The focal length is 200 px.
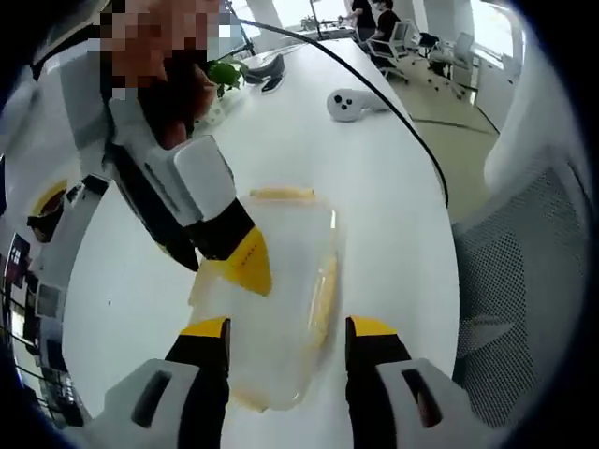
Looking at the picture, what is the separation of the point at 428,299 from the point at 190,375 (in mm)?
211

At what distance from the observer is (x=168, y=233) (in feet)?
0.433

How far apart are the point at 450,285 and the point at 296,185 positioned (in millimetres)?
242

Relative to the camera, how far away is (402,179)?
24.1cm

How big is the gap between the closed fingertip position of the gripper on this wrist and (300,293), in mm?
84

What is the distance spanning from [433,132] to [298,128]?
1.601 meters

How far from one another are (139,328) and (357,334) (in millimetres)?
351

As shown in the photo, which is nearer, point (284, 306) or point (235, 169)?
point (284, 306)

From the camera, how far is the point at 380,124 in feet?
1.015

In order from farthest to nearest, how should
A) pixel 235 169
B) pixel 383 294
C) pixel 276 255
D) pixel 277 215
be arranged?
1. pixel 235 169
2. pixel 277 215
3. pixel 276 255
4. pixel 383 294

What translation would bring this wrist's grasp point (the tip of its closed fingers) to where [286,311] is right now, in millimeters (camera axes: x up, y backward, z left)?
(-40, -74, 7)

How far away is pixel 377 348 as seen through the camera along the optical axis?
0.235 ft

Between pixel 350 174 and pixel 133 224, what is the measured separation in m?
0.499

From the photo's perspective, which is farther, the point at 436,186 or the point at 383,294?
the point at 436,186

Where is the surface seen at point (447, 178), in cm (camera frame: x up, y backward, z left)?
(33.2, -102.7, -104.0)

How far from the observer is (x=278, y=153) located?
32.9 cm

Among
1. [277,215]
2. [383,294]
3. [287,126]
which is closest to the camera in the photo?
[383,294]

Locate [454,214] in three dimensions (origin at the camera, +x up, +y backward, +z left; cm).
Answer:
(7.3, -90.9, -95.7)

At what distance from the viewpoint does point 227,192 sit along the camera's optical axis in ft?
0.258

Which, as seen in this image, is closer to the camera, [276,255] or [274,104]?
[276,255]

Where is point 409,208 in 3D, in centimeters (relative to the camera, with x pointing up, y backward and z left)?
(2.3, -21.9, -14.3)

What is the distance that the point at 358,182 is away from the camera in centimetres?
25.6

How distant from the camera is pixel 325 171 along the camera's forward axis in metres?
0.281

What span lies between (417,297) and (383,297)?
0.129 feet

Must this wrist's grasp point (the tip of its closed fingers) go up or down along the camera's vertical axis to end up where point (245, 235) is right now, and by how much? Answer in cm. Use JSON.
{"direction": "up", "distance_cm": 4.6}

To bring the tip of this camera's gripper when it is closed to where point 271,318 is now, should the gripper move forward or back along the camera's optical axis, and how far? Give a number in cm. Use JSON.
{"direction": "forward", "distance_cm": 7.4}

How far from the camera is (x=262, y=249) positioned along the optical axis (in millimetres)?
105
